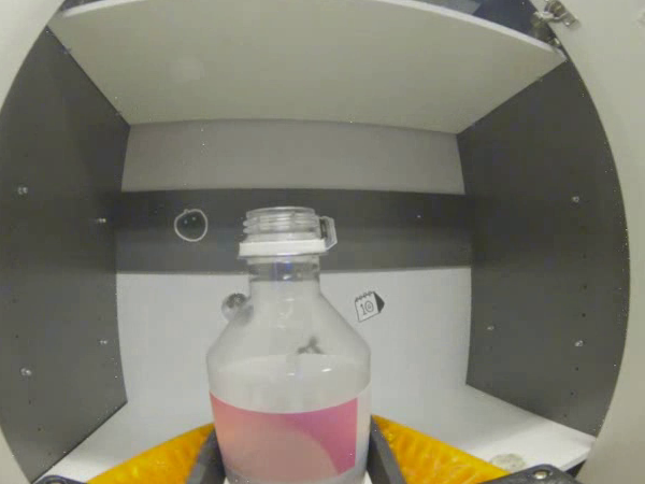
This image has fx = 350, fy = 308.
[request] Estimate depth: the bare white shelf at pixel (297, 48).
[reply] 0.307 metres
[request] how far between the spot at (355, 190) and the spot at (131, 51)
[reply] 0.337 metres
[request] How far from the camera would you say the spot at (65, 259) is?
[reply] 0.260 metres
